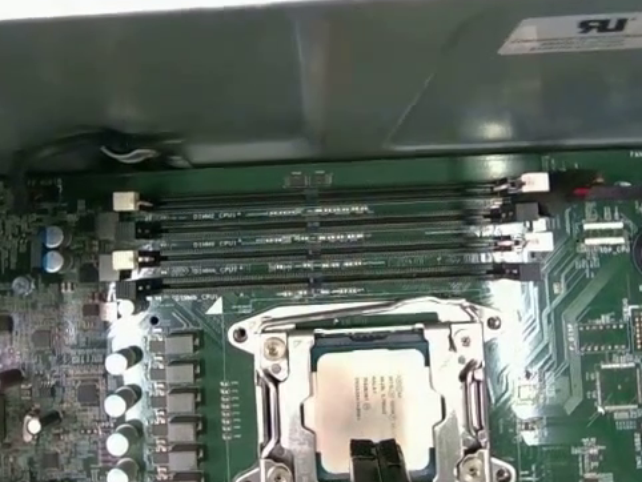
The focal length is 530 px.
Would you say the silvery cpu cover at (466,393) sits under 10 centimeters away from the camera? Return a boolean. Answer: False
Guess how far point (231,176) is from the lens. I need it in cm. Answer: 19.9 centimeters.
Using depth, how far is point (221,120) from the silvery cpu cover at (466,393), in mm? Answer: 128 millimeters.
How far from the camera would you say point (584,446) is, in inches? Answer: 7.8 inches.
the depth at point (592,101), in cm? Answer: 13.9 centimeters.
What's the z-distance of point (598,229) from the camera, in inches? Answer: 7.9 inches.
